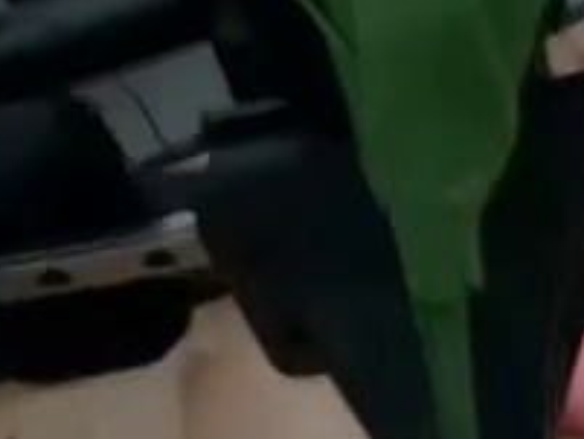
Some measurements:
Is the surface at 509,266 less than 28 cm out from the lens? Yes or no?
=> Yes
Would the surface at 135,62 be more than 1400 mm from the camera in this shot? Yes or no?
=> No
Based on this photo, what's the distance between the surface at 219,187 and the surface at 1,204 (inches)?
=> Approx. 1.5 in
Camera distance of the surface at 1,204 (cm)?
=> Approx. 16.6 cm
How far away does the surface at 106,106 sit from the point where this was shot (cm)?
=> Approx. 84.8 cm
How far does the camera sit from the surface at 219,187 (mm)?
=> Approx. 152 mm
